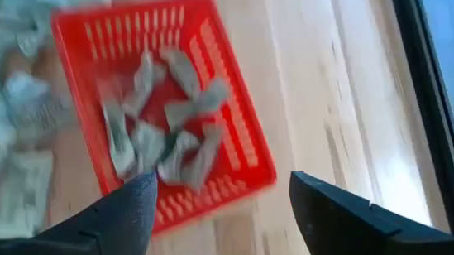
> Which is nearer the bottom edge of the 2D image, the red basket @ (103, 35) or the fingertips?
The fingertips.
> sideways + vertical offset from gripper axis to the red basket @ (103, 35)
Left by 8.3 cm, up by 5.5 cm.
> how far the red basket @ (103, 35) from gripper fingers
15.3 cm.
